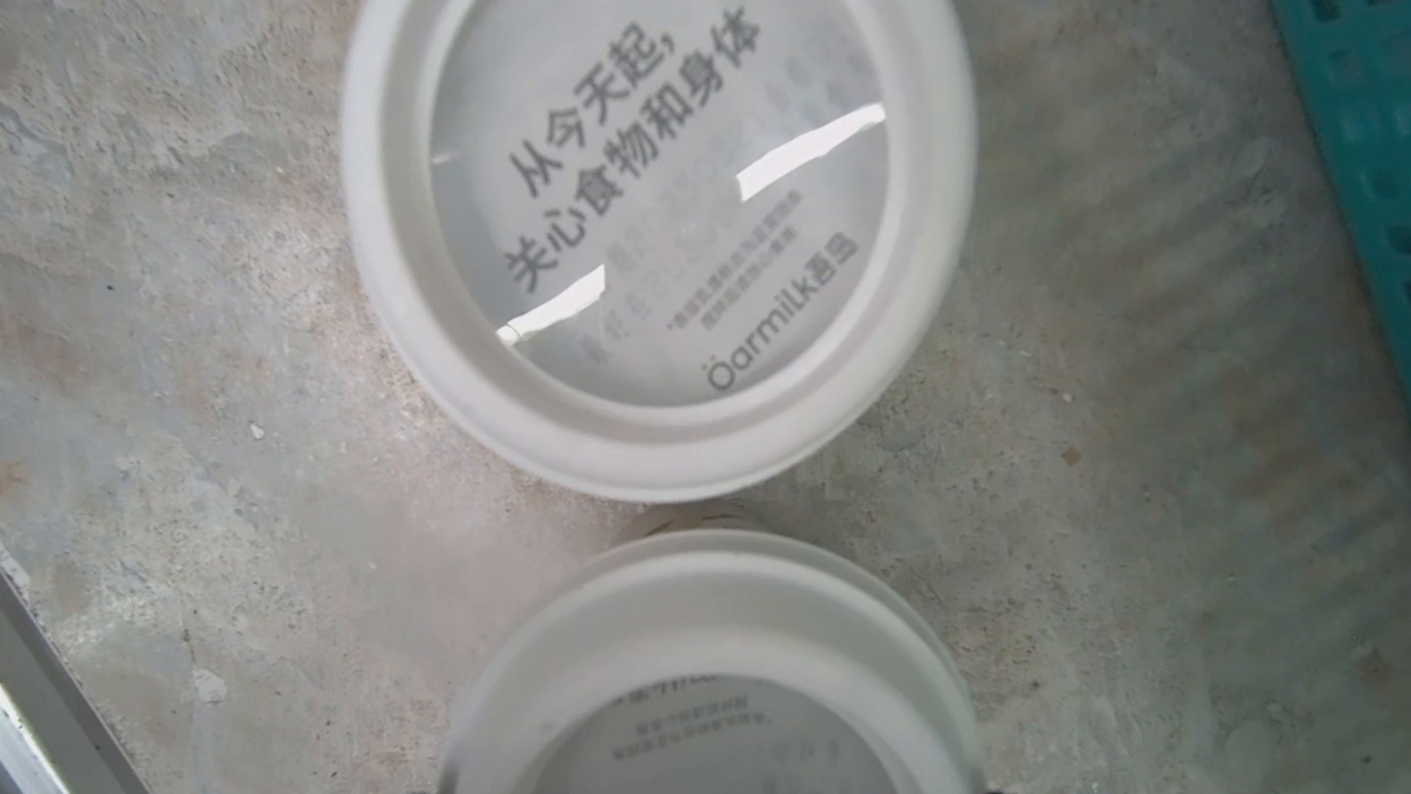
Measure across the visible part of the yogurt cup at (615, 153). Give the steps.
Real size: about 6.5 cm
Opposite edges: (345, 192), (973, 102)
Size in pixels = sqrt((973 - 345)^2 + (192 - 102)^2) = 634 px
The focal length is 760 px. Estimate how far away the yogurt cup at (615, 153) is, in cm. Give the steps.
Depth = focal length * real size / size in pixels = 760 * 6.5 / 634 = 7.8 cm
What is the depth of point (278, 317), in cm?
15.7
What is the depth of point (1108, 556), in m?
0.172
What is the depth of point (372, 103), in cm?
7.6
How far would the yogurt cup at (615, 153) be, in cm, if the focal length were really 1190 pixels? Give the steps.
Depth = focal length * real size / size in pixels = 1190 * 6.5 / 634 = 12.2 cm
